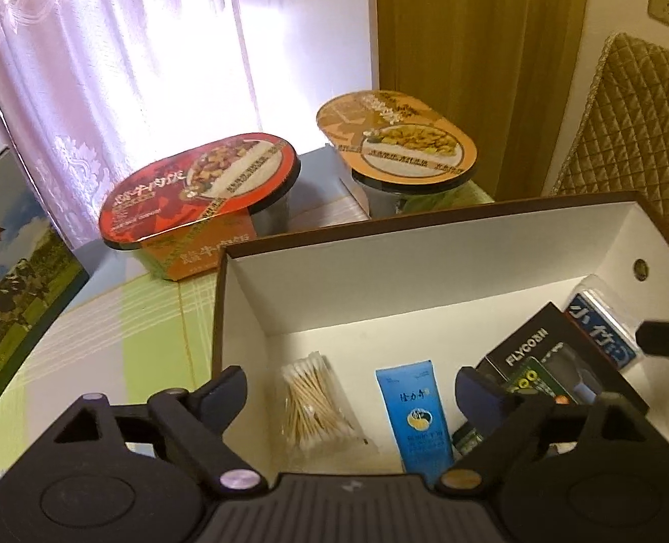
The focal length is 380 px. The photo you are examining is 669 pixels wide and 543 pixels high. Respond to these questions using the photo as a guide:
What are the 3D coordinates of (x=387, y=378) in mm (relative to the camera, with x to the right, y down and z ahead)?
(41, 83, 284)

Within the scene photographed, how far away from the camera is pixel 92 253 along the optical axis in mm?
420

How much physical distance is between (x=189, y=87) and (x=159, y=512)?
4.138 ft

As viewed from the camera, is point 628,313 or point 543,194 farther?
point 543,194

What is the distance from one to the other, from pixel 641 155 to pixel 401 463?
67.4 cm

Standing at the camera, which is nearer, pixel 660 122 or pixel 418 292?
pixel 418 292

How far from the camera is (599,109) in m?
0.541

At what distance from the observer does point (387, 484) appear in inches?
2.31

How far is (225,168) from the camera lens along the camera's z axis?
13.40 inches

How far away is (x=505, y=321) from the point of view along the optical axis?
309mm

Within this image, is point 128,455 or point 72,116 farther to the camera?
point 72,116

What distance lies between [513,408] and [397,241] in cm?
16.9

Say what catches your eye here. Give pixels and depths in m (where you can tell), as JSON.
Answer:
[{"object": "black FLYCO box", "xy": [556, 363], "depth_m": 0.231}, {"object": "blue tube", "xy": [417, 421], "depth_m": 0.253}, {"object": "small green pack", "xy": [536, 386]}, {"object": "red-lidded meal bowl", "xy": [197, 191], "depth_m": 0.324}, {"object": "clear wrapped packet", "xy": [602, 325]}]

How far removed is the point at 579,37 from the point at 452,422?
0.781 metres

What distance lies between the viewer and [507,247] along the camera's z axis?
0.270 m

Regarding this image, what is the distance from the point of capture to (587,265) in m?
0.310

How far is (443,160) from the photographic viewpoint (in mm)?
321

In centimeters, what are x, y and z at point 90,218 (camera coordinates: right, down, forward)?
(-87.9, -19.6, 115.1)
